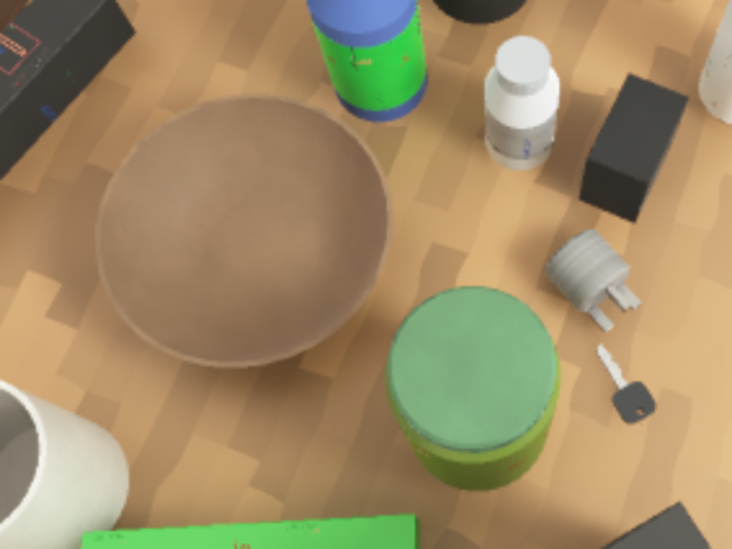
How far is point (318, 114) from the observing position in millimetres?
558

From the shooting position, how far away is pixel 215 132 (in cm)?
57.9

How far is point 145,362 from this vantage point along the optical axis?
564 millimetres

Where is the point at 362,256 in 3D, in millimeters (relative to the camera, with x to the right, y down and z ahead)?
(-1, -10, 549)

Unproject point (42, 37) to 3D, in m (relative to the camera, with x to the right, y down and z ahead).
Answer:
(-0.193, -0.143, 0.603)

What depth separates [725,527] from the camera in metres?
0.481

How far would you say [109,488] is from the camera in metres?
0.515

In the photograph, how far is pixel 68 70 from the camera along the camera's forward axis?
61.4 cm

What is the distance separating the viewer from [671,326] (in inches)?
20.69

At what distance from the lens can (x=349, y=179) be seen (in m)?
0.564

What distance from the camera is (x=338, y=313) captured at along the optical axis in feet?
1.737
